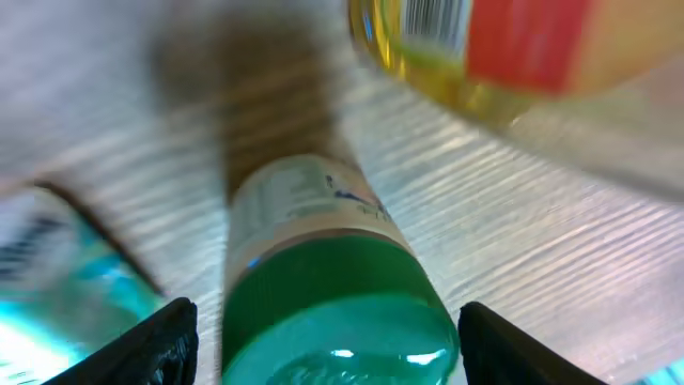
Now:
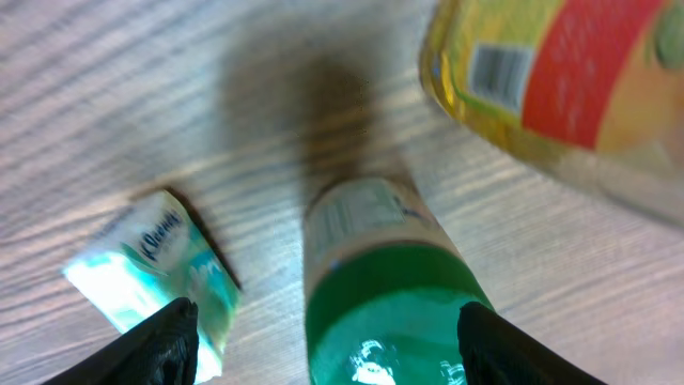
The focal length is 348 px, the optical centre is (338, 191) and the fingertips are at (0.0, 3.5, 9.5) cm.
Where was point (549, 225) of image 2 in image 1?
[504, 195]
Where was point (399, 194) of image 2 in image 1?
[334, 172]
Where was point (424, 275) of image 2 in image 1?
[361, 274]
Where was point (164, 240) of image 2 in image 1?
[36, 252]
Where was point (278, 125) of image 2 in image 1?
[182, 97]
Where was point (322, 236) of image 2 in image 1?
[239, 229]
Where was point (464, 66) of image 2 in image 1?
[397, 11]
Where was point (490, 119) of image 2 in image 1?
[432, 73]
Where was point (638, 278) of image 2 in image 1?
[589, 242]
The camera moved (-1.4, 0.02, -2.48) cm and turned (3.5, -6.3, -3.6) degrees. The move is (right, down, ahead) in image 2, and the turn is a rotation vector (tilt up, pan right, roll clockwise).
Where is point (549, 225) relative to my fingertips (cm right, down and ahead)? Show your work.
Same point in image 1: (504, 195)
Lens distortion: small
Without the rotation = (504, 195) rotated by (-3.5, 6.3, 3.6) degrees = (553, 230)
Parallax in y = 230 - 225 = 5 px, too small to triangulate
Depth ≈ 20.0 cm
Right of the camera ≈ 12.3 cm
Down from the camera ≈ 2.0 cm
Offset = (right, down, depth) - fingertips = (12.3, 2.0, 20.0) - (0.0, 3.5, 9.5) = (12.3, -1.5, 10.5) cm
Between the fingers? no
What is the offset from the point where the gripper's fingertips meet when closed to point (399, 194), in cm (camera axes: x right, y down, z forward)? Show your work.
Same point in image 1: (334, 172)
Lens distortion: small
Without the rotation = (334, 172) rotated by (-3.5, 6.3, 3.6) degrees = (373, 194)
Parallax in x = 373 - 399 = -26 px
Pixels from centre = 373 - 338 = 35 px
Depth = (focal length · move right - pixels from centre · move ahead) / parallax = (348 · (-1.4) - 35 · (-2.48)) / (-26) = (-487.2 - (-86.8)) / (-26) = -400.4 / (-26) = 15.4 cm
Right of the camera = (x - centre x) · depth / focal length = (399 - 338) · 15.4 / 348 = 2.7 cm
Down from the camera = (y - centre y) · depth / focal length = (194 - 191) · 15.4 / 348 = 0.1 cm
Offset = (right, down, depth) - fingertips = (2.7, 0.1, 15.4) - (0.0, 3.5, 9.5) = (2.7, -3.4, 5.9) cm
Between the fingers? no
